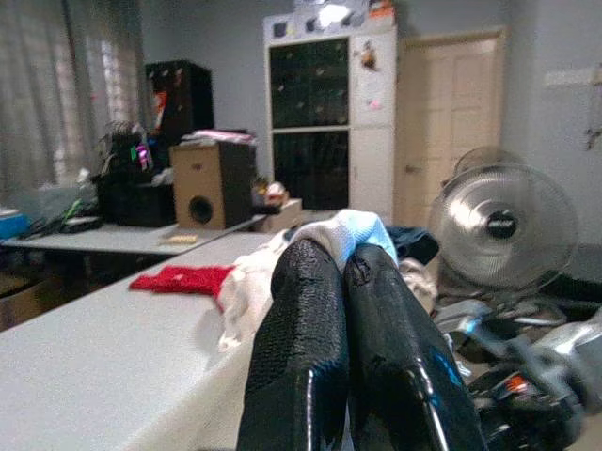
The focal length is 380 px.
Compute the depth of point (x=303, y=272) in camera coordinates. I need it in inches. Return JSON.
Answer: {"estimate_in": 3}
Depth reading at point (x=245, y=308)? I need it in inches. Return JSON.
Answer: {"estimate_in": 23}
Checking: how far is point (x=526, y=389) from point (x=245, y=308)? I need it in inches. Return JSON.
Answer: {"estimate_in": 16}
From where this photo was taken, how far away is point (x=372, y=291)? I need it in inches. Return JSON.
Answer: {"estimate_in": 3}
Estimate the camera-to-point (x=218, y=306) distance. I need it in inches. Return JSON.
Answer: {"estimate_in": 31}
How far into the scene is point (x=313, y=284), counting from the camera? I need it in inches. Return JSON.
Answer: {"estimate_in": 3}
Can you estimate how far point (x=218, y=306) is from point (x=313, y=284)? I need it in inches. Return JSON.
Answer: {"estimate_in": 29}
